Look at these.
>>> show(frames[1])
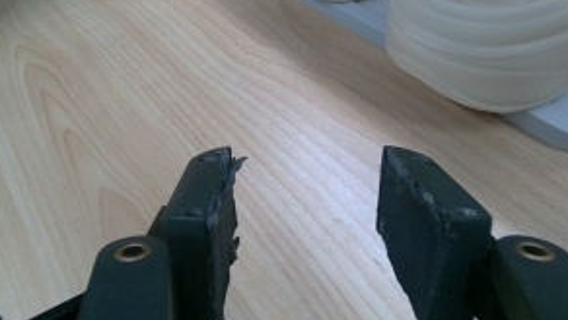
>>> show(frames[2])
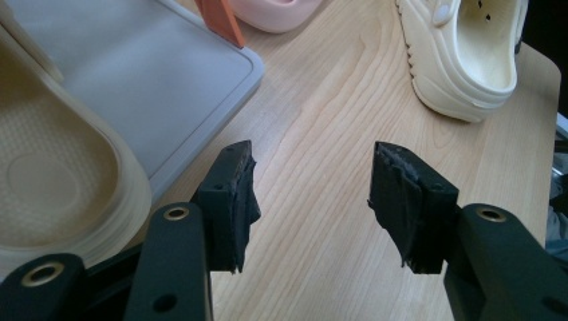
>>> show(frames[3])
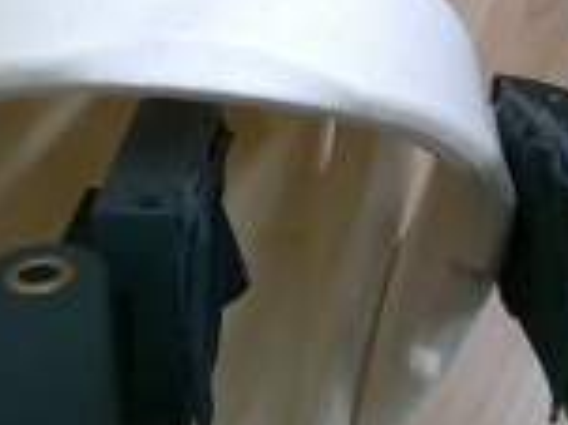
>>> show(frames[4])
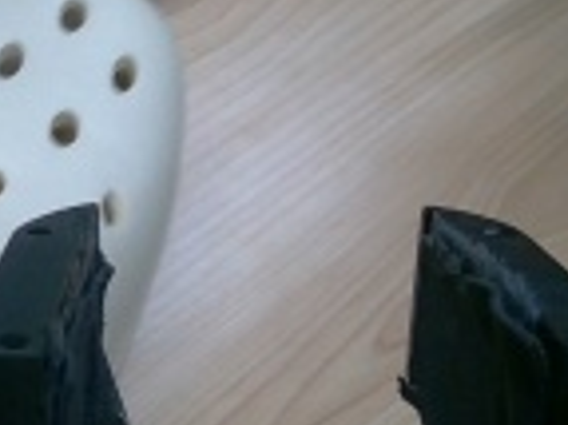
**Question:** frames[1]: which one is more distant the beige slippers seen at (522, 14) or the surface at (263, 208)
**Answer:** The surface at (263, 208)

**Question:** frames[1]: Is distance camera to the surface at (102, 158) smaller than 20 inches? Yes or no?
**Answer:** Yes

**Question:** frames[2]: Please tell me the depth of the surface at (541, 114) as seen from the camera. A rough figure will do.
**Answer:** 14 inches

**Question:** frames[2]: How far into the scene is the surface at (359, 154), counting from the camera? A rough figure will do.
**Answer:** 10 inches

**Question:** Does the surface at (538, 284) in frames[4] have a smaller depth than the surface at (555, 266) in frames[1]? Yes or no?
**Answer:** No

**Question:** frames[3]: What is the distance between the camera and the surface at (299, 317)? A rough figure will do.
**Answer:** 7 inches

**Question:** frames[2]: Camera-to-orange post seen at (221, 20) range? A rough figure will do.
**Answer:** 10 inches

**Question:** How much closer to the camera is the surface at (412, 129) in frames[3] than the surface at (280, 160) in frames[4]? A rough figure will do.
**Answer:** 7 inches

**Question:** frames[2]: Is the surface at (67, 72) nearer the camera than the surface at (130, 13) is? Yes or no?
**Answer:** Yes

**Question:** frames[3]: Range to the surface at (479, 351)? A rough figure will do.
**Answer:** 8 inches

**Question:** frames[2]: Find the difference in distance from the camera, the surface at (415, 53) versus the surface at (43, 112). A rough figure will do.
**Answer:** 6 inches

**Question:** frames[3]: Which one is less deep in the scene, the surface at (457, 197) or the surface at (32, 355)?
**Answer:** The surface at (32, 355)

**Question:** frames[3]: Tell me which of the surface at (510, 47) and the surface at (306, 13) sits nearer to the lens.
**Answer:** The surface at (306, 13)

